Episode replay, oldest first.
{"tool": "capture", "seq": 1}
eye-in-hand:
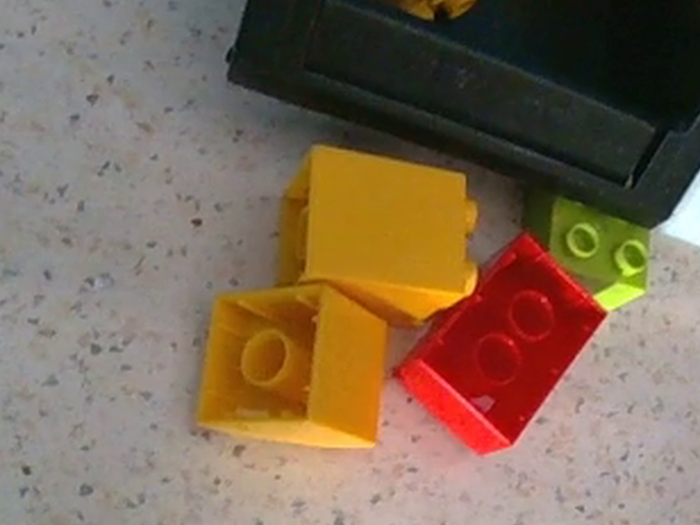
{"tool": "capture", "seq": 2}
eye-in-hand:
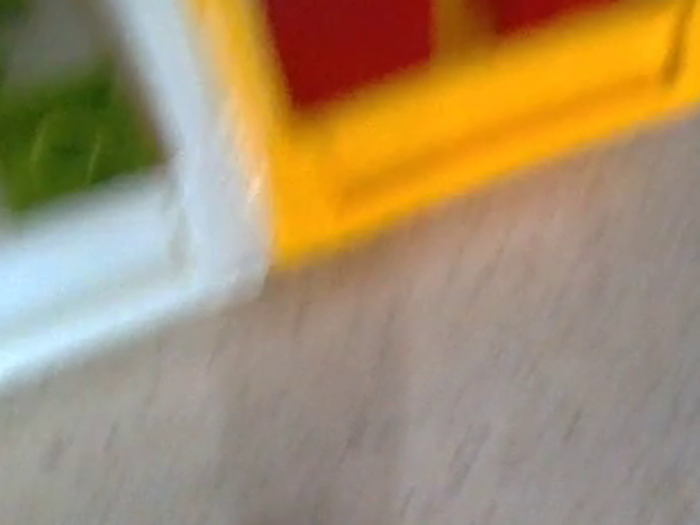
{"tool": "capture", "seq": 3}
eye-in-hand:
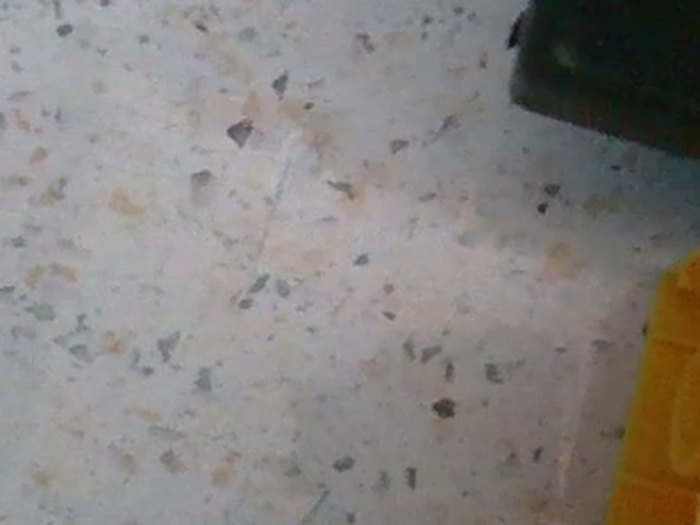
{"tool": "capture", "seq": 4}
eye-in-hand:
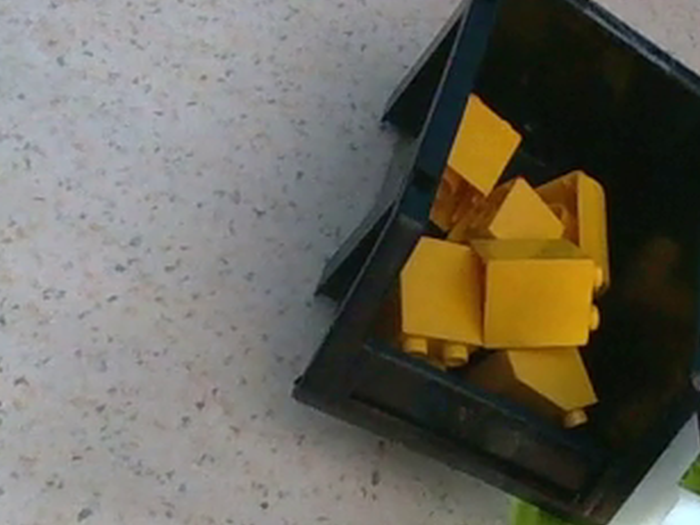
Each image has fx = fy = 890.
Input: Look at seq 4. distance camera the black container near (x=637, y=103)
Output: Somewhere near 14.2 in.
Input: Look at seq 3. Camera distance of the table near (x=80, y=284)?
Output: It's about 4.0 in away.
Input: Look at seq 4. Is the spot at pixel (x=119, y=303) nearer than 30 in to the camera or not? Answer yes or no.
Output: Yes
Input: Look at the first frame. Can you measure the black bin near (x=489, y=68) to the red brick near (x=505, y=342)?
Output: Just about 2.6 in.
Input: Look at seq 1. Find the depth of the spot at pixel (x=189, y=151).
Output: About 9.2 in.
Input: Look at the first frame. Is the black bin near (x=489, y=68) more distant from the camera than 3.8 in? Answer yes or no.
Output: Yes
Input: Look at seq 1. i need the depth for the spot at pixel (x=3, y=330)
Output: It's about 8.1 in away.
